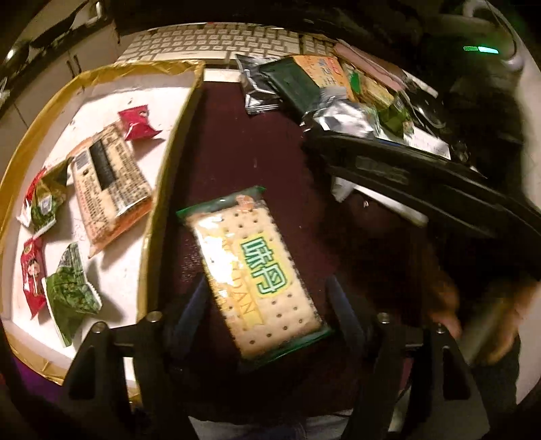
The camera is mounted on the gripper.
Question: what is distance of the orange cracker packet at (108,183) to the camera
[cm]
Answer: 11.0 cm

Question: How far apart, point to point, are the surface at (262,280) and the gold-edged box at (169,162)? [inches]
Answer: 3.6 in

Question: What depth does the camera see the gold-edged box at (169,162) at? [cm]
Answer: 11.3 cm

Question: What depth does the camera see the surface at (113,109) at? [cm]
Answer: 15.8 cm

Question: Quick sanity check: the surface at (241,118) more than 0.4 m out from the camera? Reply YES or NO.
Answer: NO

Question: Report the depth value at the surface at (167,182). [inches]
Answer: 4.5 in

